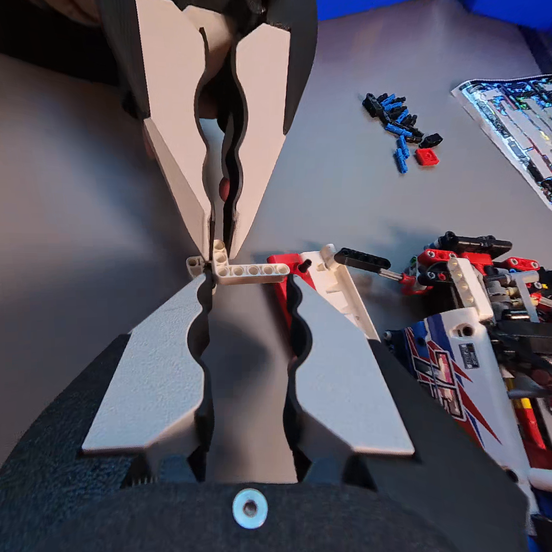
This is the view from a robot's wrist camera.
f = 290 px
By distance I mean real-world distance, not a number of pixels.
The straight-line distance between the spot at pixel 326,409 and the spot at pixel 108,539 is 4.9 cm.
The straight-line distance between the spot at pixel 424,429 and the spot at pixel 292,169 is 21.0 cm.
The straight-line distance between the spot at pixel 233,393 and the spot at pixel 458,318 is 12.5 cm.
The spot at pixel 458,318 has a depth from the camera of 15.9 cm.
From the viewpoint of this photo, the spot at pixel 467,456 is 6.2 cm away.
